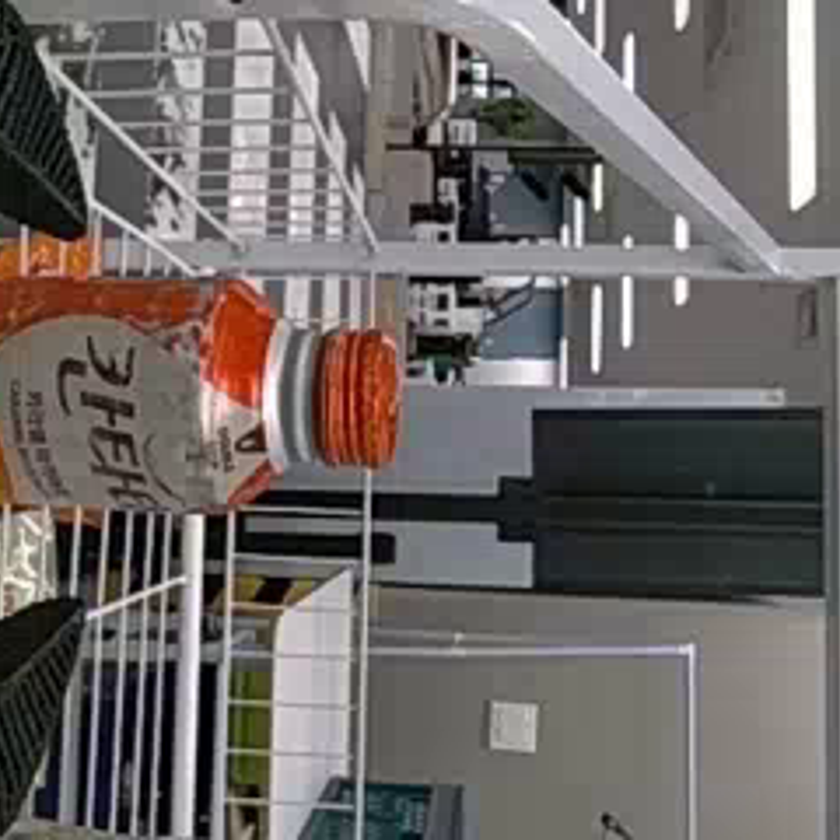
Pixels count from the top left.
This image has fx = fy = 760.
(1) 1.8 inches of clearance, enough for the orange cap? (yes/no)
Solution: Yes
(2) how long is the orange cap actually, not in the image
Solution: Roughly 1.3 inches at its longest.
